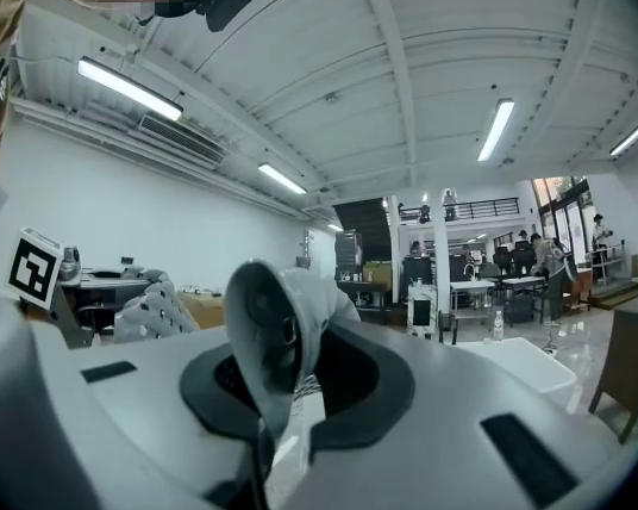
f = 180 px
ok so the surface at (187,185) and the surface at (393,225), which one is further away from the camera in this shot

The surface at (393,225)

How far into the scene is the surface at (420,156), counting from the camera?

2.32 meters

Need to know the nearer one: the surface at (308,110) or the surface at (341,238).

The surface at (308,110)

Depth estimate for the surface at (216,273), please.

3.00 meters

